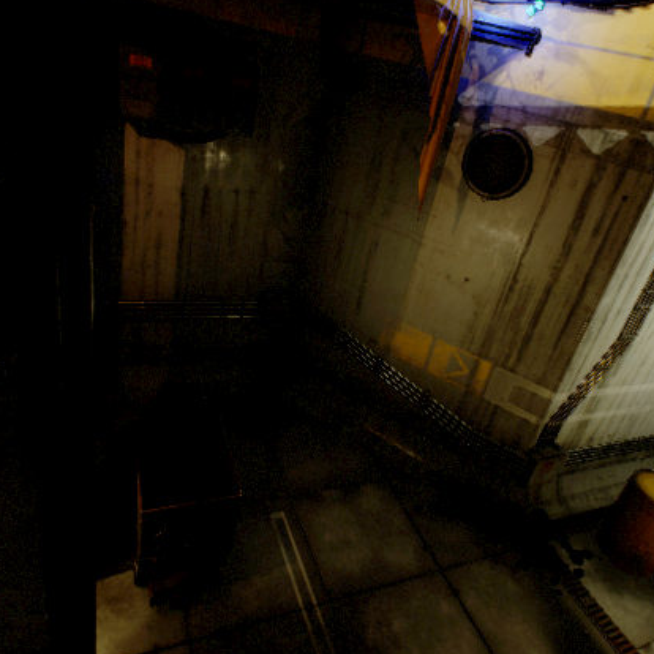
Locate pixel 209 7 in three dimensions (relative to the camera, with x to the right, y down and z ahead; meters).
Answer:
(-1.38, -3.79, 5.87)

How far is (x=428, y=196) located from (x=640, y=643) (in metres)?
5.94

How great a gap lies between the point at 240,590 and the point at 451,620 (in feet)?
7.78

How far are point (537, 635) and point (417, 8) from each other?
6.82m

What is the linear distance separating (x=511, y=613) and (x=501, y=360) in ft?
9.83

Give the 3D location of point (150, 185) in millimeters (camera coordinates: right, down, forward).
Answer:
(-2312, -1882, 6693)

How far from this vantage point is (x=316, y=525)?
258 inches

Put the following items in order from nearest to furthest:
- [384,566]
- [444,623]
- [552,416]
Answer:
[444,623]
[384,566]
[552,416]

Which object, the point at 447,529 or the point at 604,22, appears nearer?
the point at 604,22

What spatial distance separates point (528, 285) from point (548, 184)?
124 centimetres

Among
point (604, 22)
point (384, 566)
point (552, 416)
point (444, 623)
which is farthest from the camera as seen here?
point (552, 416)

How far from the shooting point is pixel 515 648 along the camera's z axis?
563 cm

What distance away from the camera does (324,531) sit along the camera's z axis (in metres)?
6.49

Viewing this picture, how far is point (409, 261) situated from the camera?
23.0 feet

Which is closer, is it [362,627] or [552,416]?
[362,627]

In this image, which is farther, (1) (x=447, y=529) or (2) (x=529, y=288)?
(1) (x=447, y=529)

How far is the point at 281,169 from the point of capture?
7.20 meters

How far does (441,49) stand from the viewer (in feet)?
16.4

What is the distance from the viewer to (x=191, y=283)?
7630 millimetres

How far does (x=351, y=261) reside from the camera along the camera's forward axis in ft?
24.7

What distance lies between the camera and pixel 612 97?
16.8ft

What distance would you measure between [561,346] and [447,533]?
2894 mm

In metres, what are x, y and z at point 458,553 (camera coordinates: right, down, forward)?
(1.71, 2.90, 6.58)
